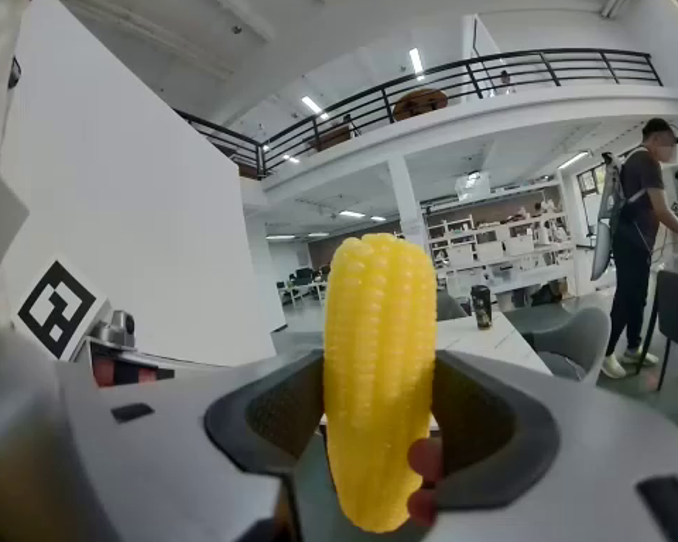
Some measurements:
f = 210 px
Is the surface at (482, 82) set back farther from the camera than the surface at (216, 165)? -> Yes
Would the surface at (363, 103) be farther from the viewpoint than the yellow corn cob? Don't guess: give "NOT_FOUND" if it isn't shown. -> Yes
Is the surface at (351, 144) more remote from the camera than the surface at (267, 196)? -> No
